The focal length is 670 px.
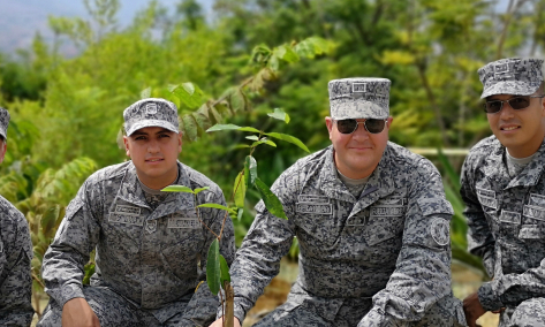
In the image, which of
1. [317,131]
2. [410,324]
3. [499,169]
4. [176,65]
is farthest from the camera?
[317,131]

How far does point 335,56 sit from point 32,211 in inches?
231

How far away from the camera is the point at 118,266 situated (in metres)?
2.64

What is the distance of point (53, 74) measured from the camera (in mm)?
4830

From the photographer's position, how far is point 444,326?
2.32m

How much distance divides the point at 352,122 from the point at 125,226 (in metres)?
0.94

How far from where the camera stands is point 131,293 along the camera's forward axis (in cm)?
265

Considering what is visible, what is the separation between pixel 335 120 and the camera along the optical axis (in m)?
2.45

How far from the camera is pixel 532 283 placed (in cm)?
252

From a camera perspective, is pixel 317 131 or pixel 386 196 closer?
pixel 386 196

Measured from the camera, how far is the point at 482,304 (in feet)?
8.79

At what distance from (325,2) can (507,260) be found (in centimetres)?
643

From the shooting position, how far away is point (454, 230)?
198 inches

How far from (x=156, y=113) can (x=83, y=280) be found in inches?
31.3

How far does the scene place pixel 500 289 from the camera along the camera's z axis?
2625 mm

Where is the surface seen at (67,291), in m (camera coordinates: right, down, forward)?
(-0.74, 0.46, 2.36)

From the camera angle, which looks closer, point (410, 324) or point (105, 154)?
point (410, 324)

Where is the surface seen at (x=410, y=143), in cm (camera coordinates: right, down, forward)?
(159, -23, 799)

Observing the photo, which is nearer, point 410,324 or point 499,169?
point 410,324

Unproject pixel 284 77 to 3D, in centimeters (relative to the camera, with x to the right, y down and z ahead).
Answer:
(13, -102, 812)

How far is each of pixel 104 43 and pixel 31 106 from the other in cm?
73

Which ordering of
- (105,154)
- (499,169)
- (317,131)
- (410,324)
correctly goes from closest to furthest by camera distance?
(410,324) → (499,169) → (105,154) → (317,131)

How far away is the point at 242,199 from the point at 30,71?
6669 millimetres
